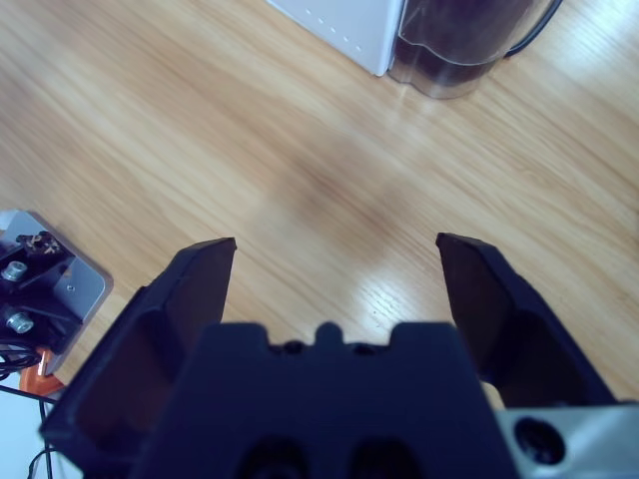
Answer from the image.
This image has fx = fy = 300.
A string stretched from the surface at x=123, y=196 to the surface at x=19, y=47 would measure 7.2 in.
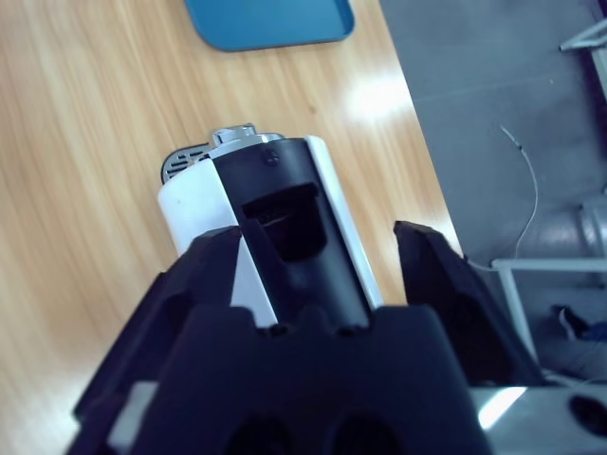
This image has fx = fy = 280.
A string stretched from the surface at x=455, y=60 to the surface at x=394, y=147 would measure 67.9 in.
